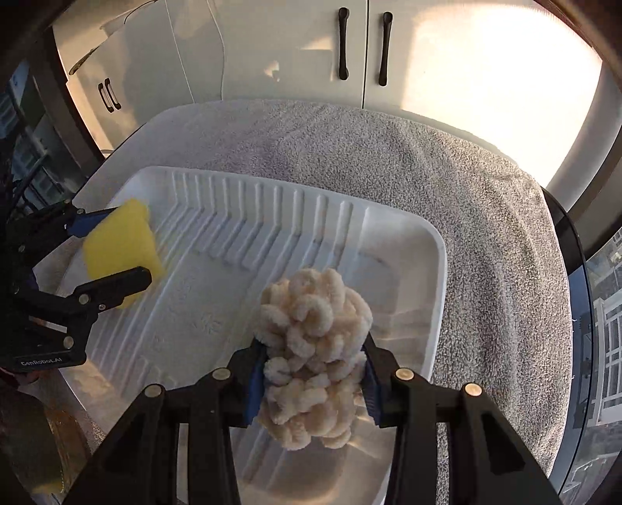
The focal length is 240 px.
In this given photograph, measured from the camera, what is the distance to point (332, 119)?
246mm

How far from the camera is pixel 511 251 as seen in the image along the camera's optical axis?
0.149m

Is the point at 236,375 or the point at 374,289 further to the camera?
the point at 374,289

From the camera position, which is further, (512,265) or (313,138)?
(313,138)

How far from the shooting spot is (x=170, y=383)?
0.117 meters

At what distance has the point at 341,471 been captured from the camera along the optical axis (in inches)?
3.63

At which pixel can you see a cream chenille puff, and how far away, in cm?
(311, 342), 8.8 cm

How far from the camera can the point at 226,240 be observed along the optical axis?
0.540ft

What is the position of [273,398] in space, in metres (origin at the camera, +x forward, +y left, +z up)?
(0.083, 0.015, -0.051)

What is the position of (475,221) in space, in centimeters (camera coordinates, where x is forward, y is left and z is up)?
(16.5, -13.8, 4.1)

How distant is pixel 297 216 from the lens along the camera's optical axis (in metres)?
0.154

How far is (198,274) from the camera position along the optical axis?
0.501 feet

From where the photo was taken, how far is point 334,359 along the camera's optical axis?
3.31 inches

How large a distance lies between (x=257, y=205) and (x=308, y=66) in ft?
1.027

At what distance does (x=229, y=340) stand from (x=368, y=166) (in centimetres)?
18.1

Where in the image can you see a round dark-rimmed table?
[568, 241]

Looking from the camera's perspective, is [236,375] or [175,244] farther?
[175,244]

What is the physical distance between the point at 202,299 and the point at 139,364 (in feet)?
0.221

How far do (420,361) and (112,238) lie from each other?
202 mm
